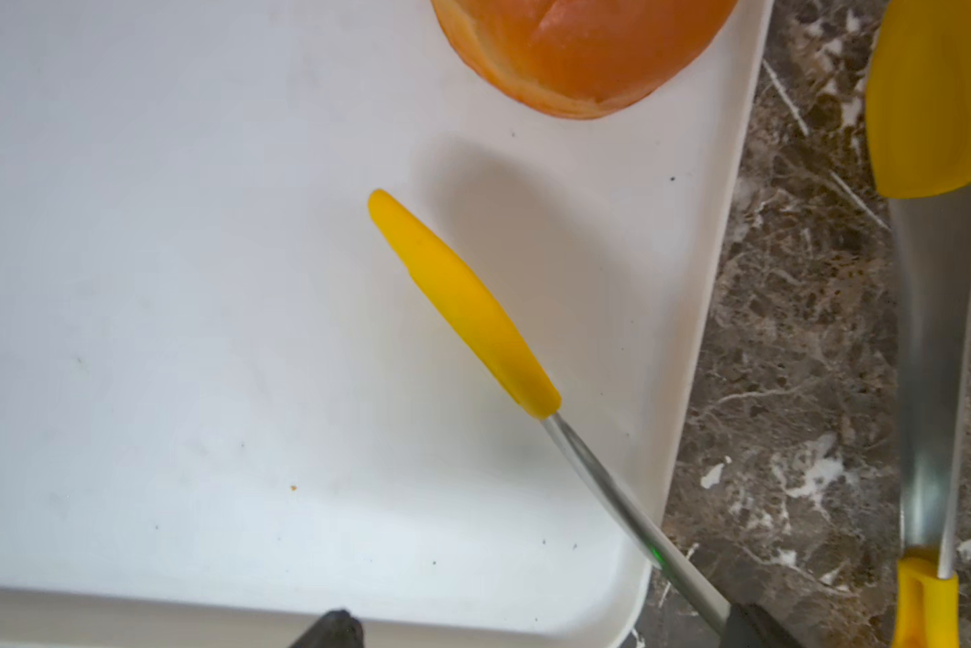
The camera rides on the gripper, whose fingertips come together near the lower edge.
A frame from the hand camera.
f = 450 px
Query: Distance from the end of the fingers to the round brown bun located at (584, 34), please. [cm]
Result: 13.1
